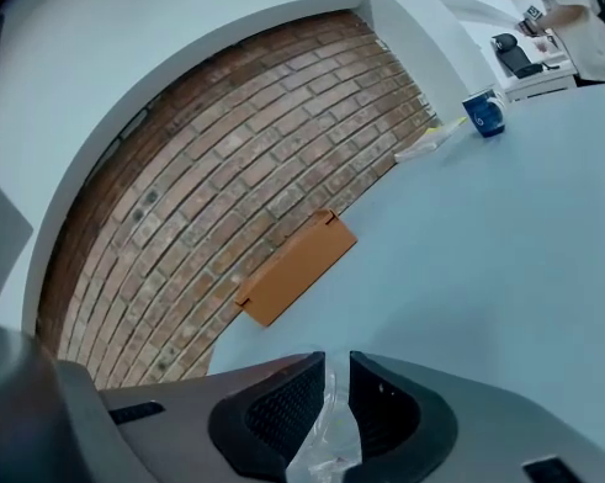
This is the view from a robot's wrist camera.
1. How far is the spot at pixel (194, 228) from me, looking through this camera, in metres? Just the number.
0.525
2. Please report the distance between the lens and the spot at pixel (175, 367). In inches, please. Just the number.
21.1
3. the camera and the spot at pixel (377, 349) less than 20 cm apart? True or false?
true
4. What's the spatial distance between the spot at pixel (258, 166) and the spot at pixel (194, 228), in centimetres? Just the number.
25.8
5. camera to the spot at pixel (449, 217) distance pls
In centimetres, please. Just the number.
19.6
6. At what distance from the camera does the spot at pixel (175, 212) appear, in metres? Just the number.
0.511
